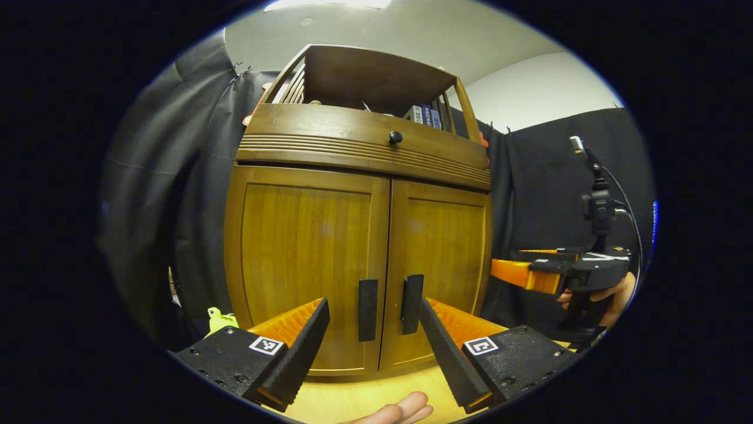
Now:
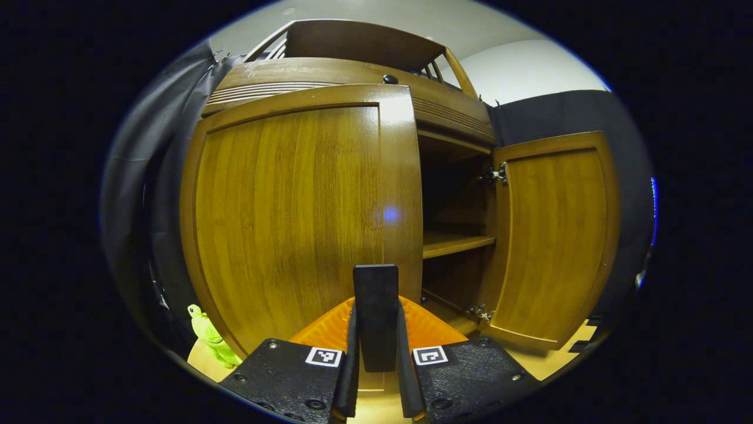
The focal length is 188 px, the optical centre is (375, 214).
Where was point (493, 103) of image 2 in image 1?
[504, 130]
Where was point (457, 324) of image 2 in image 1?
hidden
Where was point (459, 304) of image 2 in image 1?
hidden
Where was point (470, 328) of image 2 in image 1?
hidden
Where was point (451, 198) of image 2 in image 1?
hidden
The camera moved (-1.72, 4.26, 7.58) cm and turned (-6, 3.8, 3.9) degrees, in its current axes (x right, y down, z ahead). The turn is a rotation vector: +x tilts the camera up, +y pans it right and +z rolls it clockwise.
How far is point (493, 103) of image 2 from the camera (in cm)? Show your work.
Match in image 1: (504, 130)
Lens distortion: too large to triangulate
Depth by eye ≈ 97.4 cm
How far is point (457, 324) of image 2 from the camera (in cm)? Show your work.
Match in image 1: hidden, so can't triangulate
Depth by eye ≈ 38.3 cm
